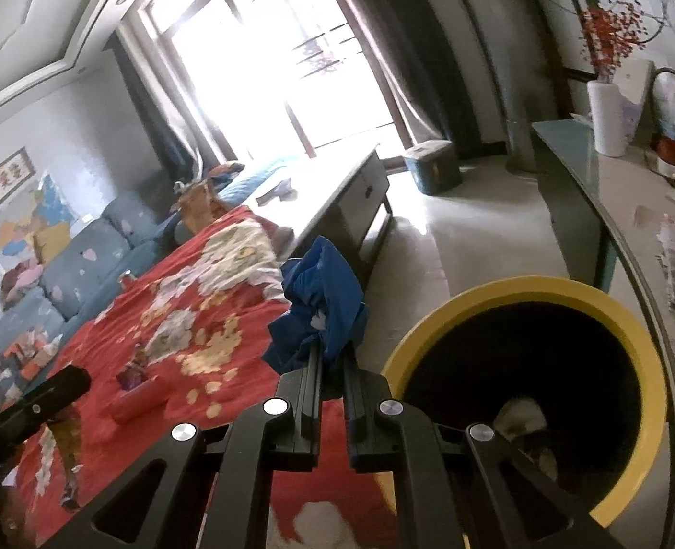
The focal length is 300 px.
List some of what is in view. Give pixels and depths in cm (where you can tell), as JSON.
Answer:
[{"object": "bin", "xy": [521, 288], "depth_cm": 26.4}, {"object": "crumpled blue bag", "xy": [322, 300]}, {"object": "blue sofa", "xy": [80, 269], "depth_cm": 184.2}, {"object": "white vase", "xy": [615, 115]}, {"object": "dark side table", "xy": [569, 173], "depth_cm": 52.8}]

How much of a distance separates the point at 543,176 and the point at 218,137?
8.744ft

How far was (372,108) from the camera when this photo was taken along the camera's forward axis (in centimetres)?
201.2

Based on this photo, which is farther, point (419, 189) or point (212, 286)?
point (419, 189)

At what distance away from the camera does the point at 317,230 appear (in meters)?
0.907

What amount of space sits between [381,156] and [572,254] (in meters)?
1.744

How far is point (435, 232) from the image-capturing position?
4.345 ft

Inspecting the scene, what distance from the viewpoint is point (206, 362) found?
0.940ft

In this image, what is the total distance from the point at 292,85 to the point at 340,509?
259.0 centimetres

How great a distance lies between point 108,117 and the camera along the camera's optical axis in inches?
88.03

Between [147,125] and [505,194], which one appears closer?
[505,194]

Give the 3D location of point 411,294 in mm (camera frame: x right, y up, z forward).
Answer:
(281, -75, 1092)

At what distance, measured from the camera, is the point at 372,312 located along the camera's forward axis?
3.632 feet

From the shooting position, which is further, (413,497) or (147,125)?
(147,125)

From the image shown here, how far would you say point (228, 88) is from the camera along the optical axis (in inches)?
84.66

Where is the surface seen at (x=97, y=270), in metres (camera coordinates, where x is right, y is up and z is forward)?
(-2.129, 0.037, 1.966)

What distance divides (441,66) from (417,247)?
44.44 inches

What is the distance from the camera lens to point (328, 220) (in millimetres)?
974
